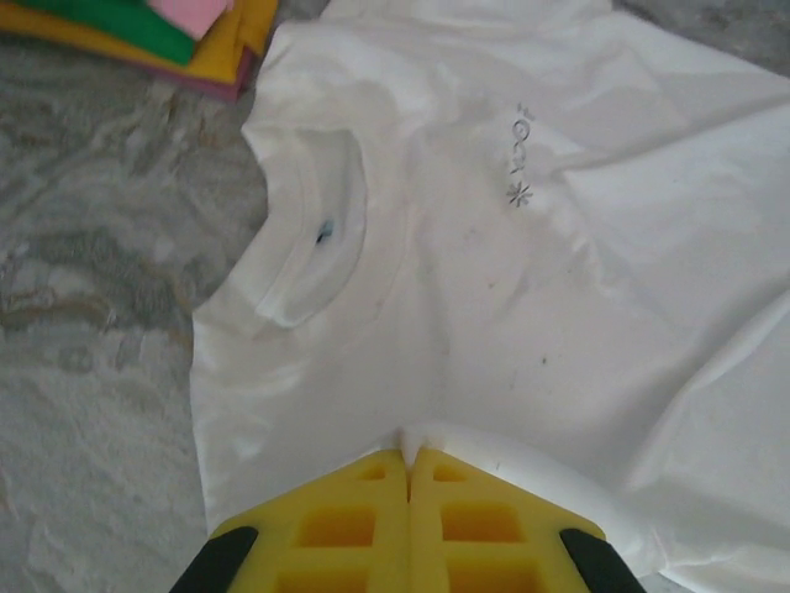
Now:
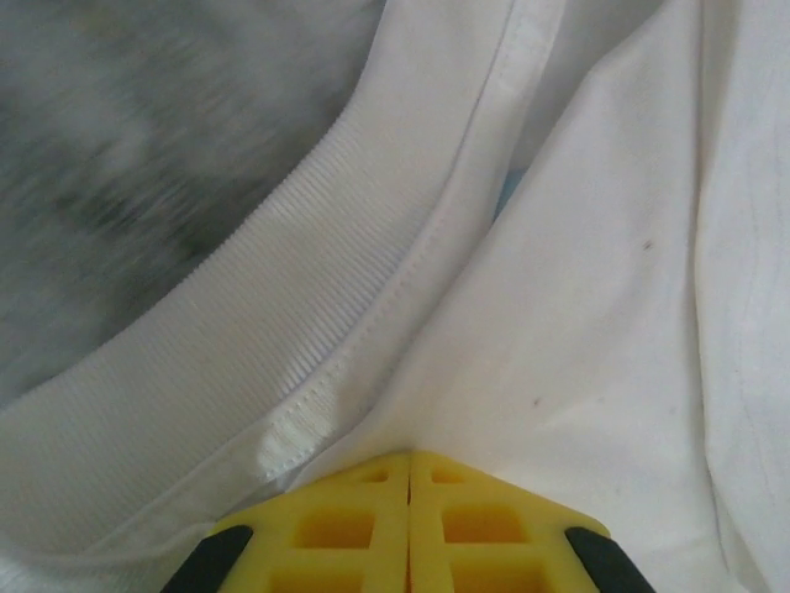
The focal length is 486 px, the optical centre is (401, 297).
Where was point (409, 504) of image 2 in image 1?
on the gripper
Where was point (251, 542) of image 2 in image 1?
on the gripper
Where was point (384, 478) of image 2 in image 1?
on the gripper
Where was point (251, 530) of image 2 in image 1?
on the gripper
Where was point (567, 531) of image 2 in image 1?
on the gripper
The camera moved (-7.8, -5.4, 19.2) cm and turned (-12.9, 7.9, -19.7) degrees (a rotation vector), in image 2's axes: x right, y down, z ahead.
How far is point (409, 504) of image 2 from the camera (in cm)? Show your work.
In image 1: it moves with the camera, so can't triangulate
Depth by eye: about 7.0 cm
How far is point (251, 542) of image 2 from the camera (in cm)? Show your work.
In image 1: it moves with the camera, so can't triangulate
Depth by eye: about 6.0 cm
